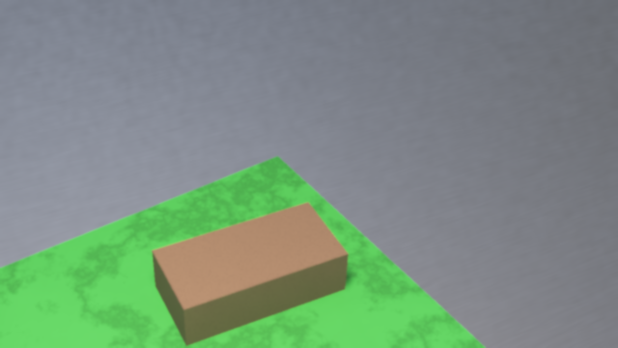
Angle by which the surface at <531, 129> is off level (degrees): 0 degrees
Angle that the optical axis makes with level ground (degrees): 39 degrees
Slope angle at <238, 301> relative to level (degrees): 90 degrees
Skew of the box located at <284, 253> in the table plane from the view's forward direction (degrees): 61 degrees
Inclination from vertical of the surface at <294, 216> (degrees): 90 degrees
